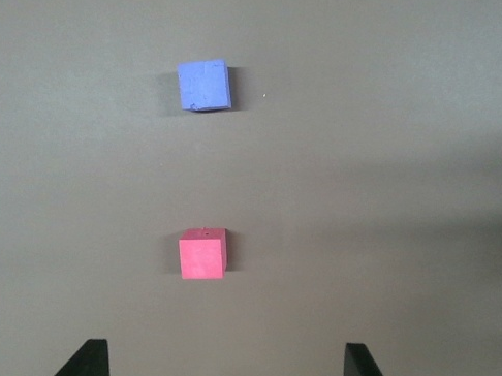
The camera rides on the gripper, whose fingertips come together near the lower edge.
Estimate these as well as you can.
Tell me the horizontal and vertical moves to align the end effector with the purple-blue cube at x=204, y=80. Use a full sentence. 5 cm to the left and 20 cm up should do it.
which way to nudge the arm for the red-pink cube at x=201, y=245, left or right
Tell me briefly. Easy: left.
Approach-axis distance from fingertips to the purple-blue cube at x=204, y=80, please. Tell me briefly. About 38 cm.
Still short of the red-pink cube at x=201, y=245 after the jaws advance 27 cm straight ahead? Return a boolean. True
